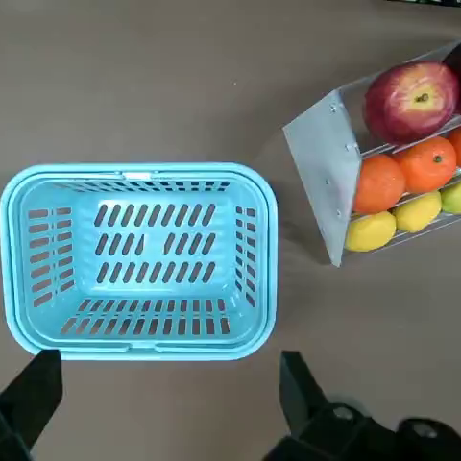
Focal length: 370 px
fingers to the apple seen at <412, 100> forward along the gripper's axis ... 207 millimetres
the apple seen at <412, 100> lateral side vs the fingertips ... right
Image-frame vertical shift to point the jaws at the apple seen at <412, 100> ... up
